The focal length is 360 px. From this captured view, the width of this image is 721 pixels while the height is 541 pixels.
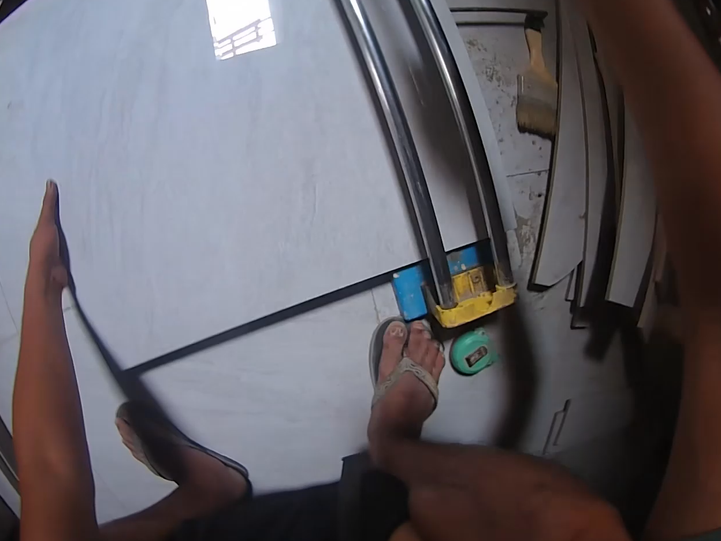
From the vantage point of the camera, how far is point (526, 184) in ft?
1.588

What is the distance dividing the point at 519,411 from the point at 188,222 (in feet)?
2.021

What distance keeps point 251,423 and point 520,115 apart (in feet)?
2.016

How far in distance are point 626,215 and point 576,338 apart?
10.14 inches

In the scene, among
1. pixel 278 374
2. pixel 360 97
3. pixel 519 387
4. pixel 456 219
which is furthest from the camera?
pixel 519 387

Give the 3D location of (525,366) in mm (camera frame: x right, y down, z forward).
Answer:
(284, 159, 550)

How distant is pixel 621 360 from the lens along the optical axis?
585 millimetres

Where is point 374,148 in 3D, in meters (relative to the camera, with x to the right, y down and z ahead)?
(0.017, -0.142, 0.399)

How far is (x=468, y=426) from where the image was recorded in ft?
1.754

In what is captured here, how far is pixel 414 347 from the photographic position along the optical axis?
470 mm

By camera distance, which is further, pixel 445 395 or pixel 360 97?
pixel 445 395

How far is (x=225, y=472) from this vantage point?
457mm

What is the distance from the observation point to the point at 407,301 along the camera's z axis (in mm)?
459

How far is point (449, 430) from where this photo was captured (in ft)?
1.745

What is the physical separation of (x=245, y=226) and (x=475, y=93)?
0.330 metres

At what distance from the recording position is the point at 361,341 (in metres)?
0.490

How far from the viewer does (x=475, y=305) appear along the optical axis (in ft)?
1.299

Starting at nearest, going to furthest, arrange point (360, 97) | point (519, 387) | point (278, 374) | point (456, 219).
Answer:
point (360, 97), point (456, 219), point (278, 374), point (519, 387)

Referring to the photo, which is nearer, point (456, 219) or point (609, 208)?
point (456, 219)

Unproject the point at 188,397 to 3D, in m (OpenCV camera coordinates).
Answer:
(-0.263, 0.186, 0.470)

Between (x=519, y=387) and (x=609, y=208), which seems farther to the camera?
(x=519, y=387)

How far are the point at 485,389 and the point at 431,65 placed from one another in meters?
0.490

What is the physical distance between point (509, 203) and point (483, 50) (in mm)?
239
